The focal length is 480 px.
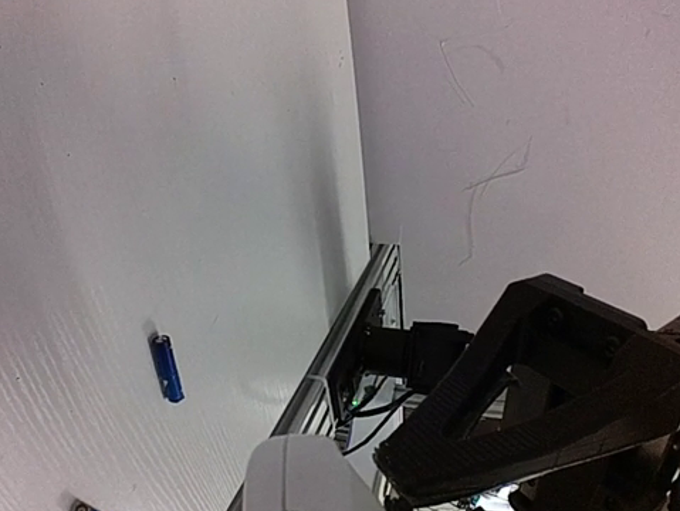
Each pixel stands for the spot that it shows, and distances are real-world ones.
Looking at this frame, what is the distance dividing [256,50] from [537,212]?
18.07 inches

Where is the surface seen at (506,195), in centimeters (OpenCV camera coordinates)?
(23.1, -8.5, 64.5)

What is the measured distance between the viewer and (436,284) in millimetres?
748

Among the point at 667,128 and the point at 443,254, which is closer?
the point at 667,128

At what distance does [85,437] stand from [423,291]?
24.11 inches

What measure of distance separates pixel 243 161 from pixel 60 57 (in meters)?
0.18

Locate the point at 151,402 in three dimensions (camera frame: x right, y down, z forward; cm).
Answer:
(-11.1, 8.6, 26.1)

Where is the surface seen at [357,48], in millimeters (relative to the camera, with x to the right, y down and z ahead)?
(24, -274, 602)

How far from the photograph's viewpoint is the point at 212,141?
0.31 meters

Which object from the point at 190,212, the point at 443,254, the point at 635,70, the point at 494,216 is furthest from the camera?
the point at 443,254

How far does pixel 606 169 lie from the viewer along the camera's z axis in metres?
0.58

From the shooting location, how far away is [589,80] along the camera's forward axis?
533mm

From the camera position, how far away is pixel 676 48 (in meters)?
0.47

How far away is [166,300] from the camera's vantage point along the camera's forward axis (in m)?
0.28

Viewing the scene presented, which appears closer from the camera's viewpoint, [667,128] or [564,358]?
[564,358]

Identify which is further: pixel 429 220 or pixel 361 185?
pixel 429 220

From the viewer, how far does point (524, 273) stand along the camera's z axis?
2.269 feet

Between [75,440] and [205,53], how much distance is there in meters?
0.25

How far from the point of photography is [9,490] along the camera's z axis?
16.1 cm

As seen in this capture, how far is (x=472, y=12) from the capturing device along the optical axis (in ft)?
1.77

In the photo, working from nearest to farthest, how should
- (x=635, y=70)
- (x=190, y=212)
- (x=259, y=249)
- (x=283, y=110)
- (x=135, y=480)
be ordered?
1. (x=135, y=480)
2. (x=190, y=212)
3. (x=259, y=249)
4. (x=283, y=110)
5. (x=635, y=70)

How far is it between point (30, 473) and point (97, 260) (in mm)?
110

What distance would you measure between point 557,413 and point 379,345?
1.629 feet
